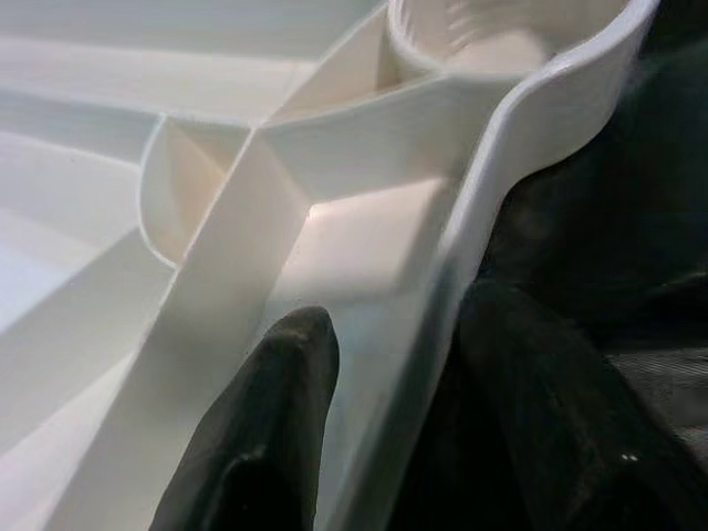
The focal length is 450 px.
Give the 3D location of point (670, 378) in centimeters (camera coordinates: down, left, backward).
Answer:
(2.2, -6.0, -8.6)

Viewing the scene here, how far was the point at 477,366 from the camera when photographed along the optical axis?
8.3 centimetres

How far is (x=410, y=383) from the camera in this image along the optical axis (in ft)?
0.28

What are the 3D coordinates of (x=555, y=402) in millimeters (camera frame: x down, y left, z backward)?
(19, -27, -61)

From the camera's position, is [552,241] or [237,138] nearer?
[552,241]

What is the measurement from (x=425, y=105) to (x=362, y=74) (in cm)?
4.1

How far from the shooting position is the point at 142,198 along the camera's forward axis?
5.88 inches

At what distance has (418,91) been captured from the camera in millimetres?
110

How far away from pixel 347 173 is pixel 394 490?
93 mm

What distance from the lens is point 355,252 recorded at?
143mm

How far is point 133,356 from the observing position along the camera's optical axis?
0.11 m

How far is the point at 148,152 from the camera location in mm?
152

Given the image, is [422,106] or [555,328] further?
[422,106]

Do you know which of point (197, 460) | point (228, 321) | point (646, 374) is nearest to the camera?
point (197, 460)

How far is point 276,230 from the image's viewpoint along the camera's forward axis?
149 millimetres

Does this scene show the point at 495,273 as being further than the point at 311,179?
No

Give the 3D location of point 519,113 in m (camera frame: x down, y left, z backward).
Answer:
(-0.032, -0.034, -0.095)

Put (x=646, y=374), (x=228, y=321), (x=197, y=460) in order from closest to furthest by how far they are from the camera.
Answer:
(x=197, y=460) < (x=646, y=374) < (x=228, y=321)

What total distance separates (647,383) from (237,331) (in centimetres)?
10.6

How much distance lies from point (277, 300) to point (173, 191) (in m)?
0.05

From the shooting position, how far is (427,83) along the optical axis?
0.350 ft

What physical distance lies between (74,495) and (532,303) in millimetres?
106
